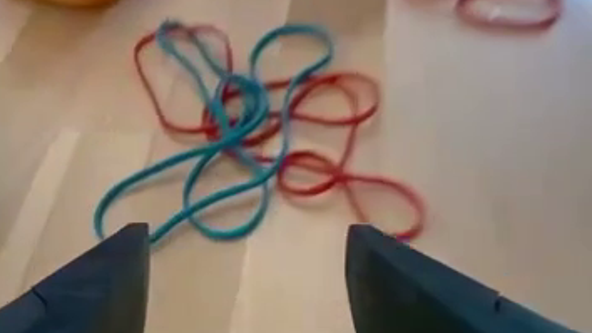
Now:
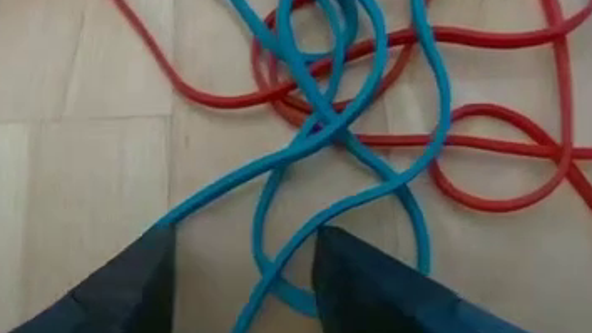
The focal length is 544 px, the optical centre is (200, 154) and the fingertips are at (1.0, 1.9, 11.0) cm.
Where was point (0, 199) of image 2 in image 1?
[56, 160]
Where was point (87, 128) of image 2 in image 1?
[110, 134]
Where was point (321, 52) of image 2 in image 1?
[238, 115]
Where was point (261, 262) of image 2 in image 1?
[185, 204]
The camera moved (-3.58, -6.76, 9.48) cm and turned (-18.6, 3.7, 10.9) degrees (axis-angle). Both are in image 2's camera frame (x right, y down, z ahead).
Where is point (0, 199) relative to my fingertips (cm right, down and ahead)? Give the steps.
Same point in image 1: (56, 160)
Lens distortion: small
With the camera's turn undone = (56, 160) rotated by (18.6, -3.7, -10.9) degrees = (-3, 10)
Disparity in y = 10 - 199 = -189 px
Pixels from centre = 10 - 154 = -144 px
Depth = (focal length * move down - pixels from centre * move ahead) / disparity = (544 * (-6.76) - (-144) * 9.48) / (-189) = (-3677.44 - (-1365.12)) / (-189) = -2312.32 / (-189) = 12.2 cm
Right of the camera = (x - centre x) * depth / focal length = (0 - 200) * 12.2 / 544 = -4.5 cm
Down from the camera = (y - centre y) * depth / focal length = (199 - 154) * 12.2 / 544 = 1.0 cm
Offset = (right, down, depth) - fingertips = (-4.5, 1.0, 12.2) - (1.0, 1.9, 11.0) = (-5.5, -0.9, 1.2) cm
Would the fingertips close on that exact spot? no
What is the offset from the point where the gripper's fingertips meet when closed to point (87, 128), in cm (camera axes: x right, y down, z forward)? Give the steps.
Same point in image 1: (110, 134)
Lens distortion: small
With the camera's turn undone = (110, 134) rotated by (18.6, -3.7, -10.9) degrees = (46, -29)
Disparity in y = -29 - 128 = -157 px
Pixels from centre = -29 - 154 = -183 px
Depth = (focal length * move down - pixels from centre * move ahead) / disparity = (544 * (-6.76) - (-183) * 9.48) / (-157) = (-3677.44 - (-1734.84)) / (-157) = -1942.6 / (-157) = 12.4 cm
Right of the camera = (x - centre x) * depth / focal length = (87 - 200) * 12.4 / 544 = -2.6 cm
Down from the camera = (y - centre y) * depth / focal length = (128 - 154) * 12.4 / 544 = -0.6 cm
Offset = (right, down, depth) - fingertips = (-2.6, -0.6, 12.4) - (1.0, 1.9, 11.0) = (-3.6, -2.5, 1.4) cm
Would the fingertips close on that exact spot? no
